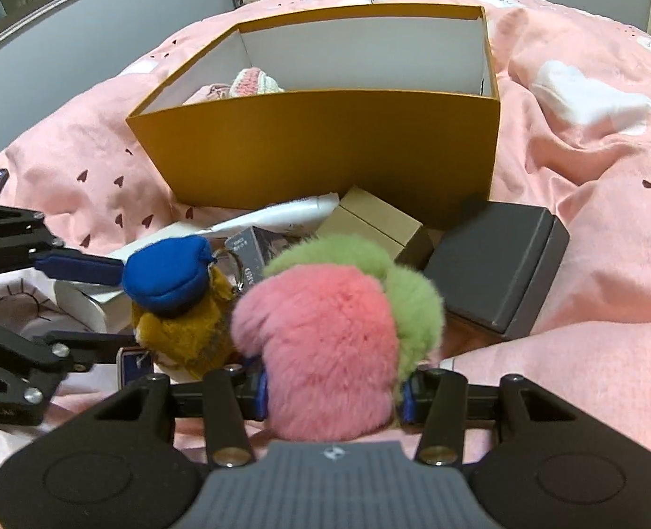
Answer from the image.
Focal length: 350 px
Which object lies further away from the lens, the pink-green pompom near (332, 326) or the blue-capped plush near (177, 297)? The blue-capped plush.
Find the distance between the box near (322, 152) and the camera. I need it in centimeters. 23.6cm.
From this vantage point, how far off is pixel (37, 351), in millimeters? 108mm.
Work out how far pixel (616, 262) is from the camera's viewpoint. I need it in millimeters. 131mm.
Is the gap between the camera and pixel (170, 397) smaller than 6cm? No.
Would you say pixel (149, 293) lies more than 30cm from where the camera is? No.
